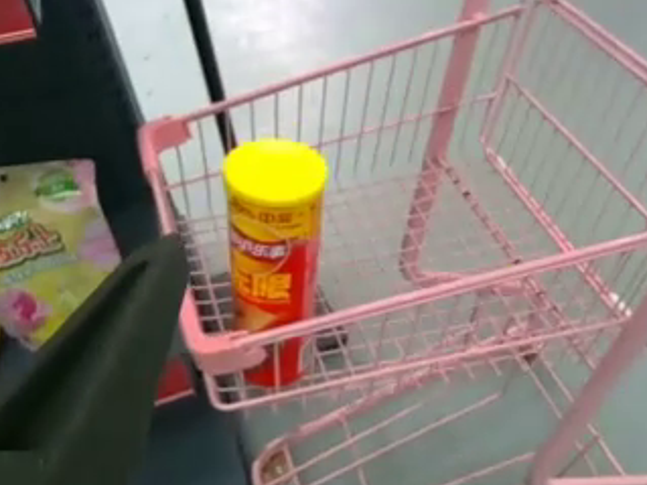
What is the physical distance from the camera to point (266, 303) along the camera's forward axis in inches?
19.24

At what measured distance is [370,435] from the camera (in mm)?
1150

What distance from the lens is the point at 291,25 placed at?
7.604 ft

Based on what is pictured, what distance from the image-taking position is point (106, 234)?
68.8cm

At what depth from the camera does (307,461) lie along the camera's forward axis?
43.91 inches

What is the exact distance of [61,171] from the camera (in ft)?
2.180

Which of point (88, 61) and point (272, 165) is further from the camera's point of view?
point (88, 61)

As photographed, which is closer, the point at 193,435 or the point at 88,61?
the point at 88,61

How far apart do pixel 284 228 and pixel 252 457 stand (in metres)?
0.778

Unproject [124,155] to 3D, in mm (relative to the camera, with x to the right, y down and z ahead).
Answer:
(-252, -110, 882)

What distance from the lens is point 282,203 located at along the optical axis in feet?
1.392

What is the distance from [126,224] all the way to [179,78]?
126.1 cm

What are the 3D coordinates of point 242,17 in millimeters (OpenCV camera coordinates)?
(-271, -767, 2347)

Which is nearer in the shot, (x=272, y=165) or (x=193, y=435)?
(x=272, y=165)

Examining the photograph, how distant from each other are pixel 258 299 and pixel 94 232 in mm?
266

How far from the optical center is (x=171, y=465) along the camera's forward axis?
3.523ft

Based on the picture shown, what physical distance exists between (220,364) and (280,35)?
196.9cm
